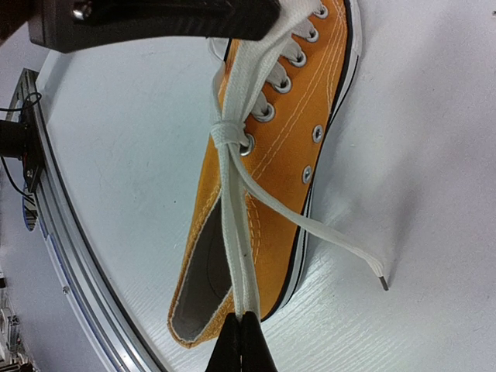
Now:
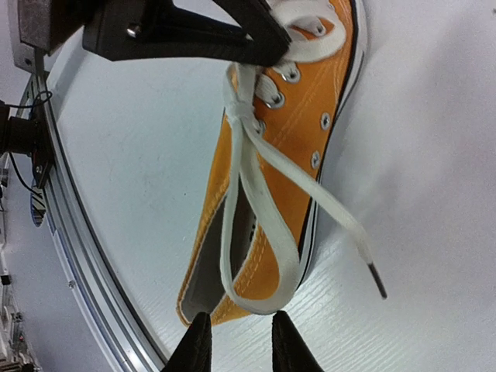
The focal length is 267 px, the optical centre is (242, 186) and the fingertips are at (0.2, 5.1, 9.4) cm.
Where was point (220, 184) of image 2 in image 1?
[207, 198]
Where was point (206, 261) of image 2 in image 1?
[195, 276]
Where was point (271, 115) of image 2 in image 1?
[261, 129]
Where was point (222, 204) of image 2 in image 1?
[208, 220]
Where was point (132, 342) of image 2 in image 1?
[127, 346]
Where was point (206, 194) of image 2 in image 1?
[194, 208]
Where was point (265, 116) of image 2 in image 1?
[254, 130]
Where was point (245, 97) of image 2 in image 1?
[233, 115]
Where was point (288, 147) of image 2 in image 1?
[279, 164]
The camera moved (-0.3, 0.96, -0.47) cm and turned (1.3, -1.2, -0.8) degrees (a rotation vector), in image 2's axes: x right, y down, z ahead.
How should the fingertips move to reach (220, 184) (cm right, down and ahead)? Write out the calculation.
In image 1: (207, 198)
Lens distortion: small
With the camera's turn undone = (207, 198) rotated by (-1.3, 1.2, 0.8) degrees = (212, 204)
Disparity in y = 204 − 184 = 20 px
Pixels from centre = 204 − 186 = 18 px
Depth = (focal length × move down − pixels from centre × move ahead) / disparity = (267 × 0.96 − 18 × (-0.47)) / 20 = (256.32 − (-8.46)) / 20 = 264.78 / 20 = 13.2 cm
Right of the camera = (x − centre x) × depth / focal length = (220 − 242) × 13.2 / 267 = -1.1 cm
Down from the camera = (y − centre y) × depth / focal length = (184 − 186) × 13.2 / 267 = -0.1 cm
From the fingertips = (right, down, depth) − fingertips = (-1.1, -0.1, 13.2) − (0.2, 5.1, 9.4) = (-1.3, -5.2, 3.8) cm
Between the fingers? no
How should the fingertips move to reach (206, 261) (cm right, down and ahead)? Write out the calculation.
In image 1: (195, 276)
Lens distortion: too large to triangulate
Depth ≈ 13.1 cm
Right of the camera = (x − centre x) × depth / focal length = (206 − 242) × 13.1 / 267 = -1.8 cm
Down from the camera = (y − centre y) × depth / focal length = (261 − 186) × 13.1 / 267 = 3.7 cm
From the fingertips = (right, down, depth) − fingertips = (-1.8, 3.7, 13.1) − (0.2, 5.1, 9.4) = (-2.0, -1.4, 3.7) cm
Between the fingers? no
